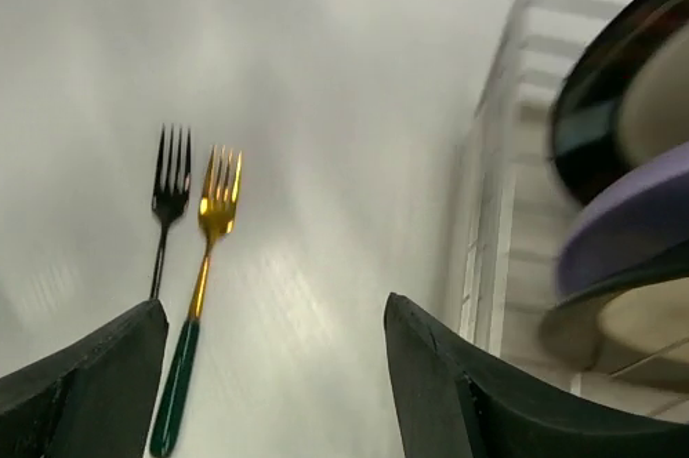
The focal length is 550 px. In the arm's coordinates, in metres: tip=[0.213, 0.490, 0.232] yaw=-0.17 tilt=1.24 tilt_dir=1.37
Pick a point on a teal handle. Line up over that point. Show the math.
Teal handle: pixel (167, 426)
Spot straight below the gripper: (263, 383)
Error right in the image ≈ -0.056 m
Error up in the image ≈ -0.025 m
Image right, in the arm's axes = (cos(yaw), sin(yaw)) = (cos(-0.17), sin(-0.17)) = (0.986, -0.169)
Image up, in the arm's axes = (-sin(yaw), cos(yaw)) = (0.169, 0.986)
Move = error right × image right + error up × image up = -0.056 × (0.986, -0.169) + (-0.025) × (0.169, 0.986) = (-0.059, -0.015) m
Target = tip + move = (0.213, 0.490) + (-0.059, -0.015) = (0.154, 0.475) m
Length of the move = √((-0.059)² + (-0.015)²) = 0.061 m
Lined up before the move (within 0.02 m)? 0.061 ≥ 0.02, so no
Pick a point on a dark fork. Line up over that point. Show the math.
Dark fork: pixel (173, 185)
Spot straight below the gripper: (263, 383)
Error right in the image ≈ -0.061 m
Error up in the image ≈ 0.126 m
Image right, in the arm's axes = (cos(yaw), sin(yaw)) = (cos(-0.17), sin(-0.17)) = (0.986, -0.169)
Image up, in the arm's axes = (-sin(yaw), cos(yaw)) = (0.169, 0.986)
Move = error right × image right + error up × image up = -0.061 × (0.986, -0.169) + 0.126 × (0.169, 0.986) = (-0.039, 0.135) m
Target = tip + move = (0.213, 0.490) + (-0.039, 0.135) = (0.174, 0.625) m
Length of the move = √((-0.039)² + 0.135²) = 0.141 m
Lined up before the move (within 0.02 m)? 0.141 ≥ 0.02, so no
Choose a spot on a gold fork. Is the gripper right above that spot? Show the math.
Gold fork: pixel (218, 199)
Spot straight below the gripper: (263, 383)
Error right in the image ≈ -0.031 m
Error up in the image ≈ 0.117 m
Image right, in the arm's axes = (cos(yaw), sin(yaw)) = (cos(-0.17), sin(-0.17)) = (0.986, -0.169)
Image up, in the arm's axes = (-sin(yaw), cos(yaw)) = (0.169, 0.986)
Move = error right × image right + error up × image up = -0.031 × (0.986, -0.169) + 0.117 × (0.169, 0.986) = (-0.011, 0.121) m
Target = tip + move = (0.213, 0.490) + (-0.011, 0.121) = (0.202, 0.611) m
Length of the move = √((-0.011)² + 0.121²) = 0.121 m
Lined up (within 0.02 m)? 0.121 ≥ 0.02, so no
